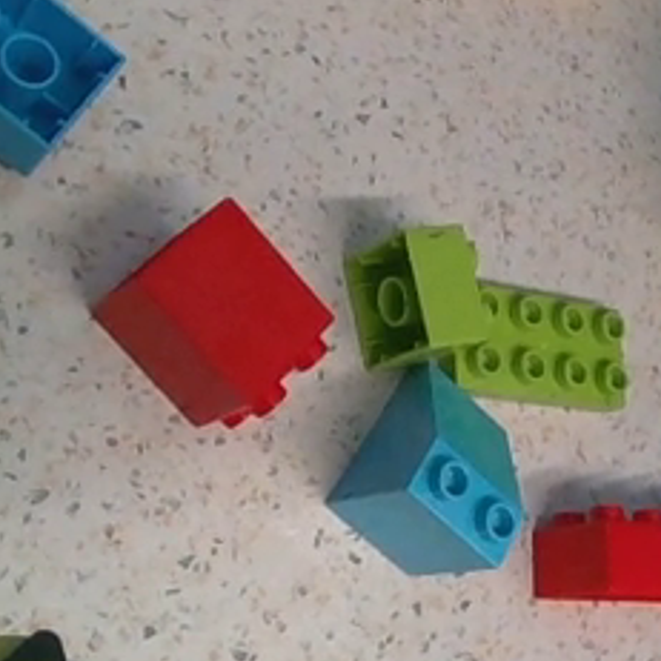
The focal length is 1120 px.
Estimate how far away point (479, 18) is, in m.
0.361
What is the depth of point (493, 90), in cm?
35.6
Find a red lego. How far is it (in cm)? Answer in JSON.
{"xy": [216, 319], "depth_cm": 24.6}
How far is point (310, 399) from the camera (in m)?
0.290
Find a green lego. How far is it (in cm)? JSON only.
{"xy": [553, 350], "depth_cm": 32.8}
